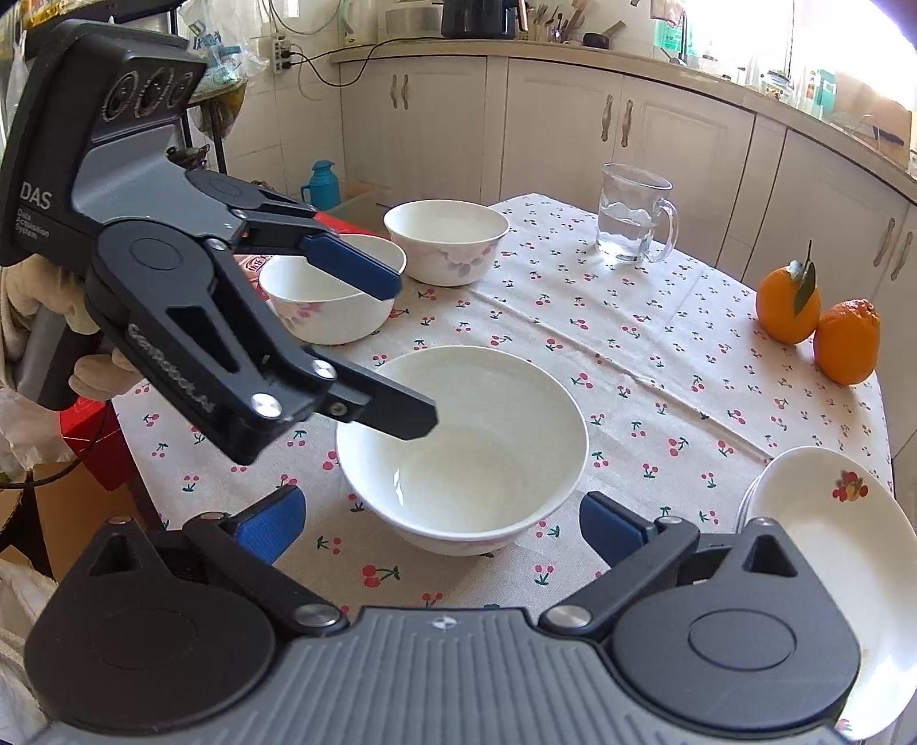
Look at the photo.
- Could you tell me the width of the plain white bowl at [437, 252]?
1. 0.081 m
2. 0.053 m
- 1.
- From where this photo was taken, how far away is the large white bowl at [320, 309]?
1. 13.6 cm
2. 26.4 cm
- 2.
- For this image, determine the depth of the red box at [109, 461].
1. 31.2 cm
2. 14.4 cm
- 1.
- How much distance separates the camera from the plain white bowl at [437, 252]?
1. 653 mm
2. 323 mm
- 2.
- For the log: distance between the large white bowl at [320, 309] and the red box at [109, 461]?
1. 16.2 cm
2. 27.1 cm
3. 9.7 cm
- 2.
